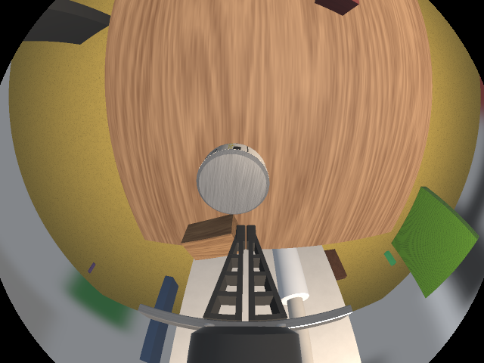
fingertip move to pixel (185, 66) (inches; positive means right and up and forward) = [-2.8, +5.9, +3.7]
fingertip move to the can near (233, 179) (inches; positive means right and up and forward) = [-0.6, +0.8, +2.2]
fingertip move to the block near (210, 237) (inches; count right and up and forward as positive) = [-1.8, -2.5, +1.7]
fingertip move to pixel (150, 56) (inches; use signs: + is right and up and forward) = [-4.8, +6.9, +3.7]
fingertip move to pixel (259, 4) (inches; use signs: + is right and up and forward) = [+0.6, +9.3, +3.8]
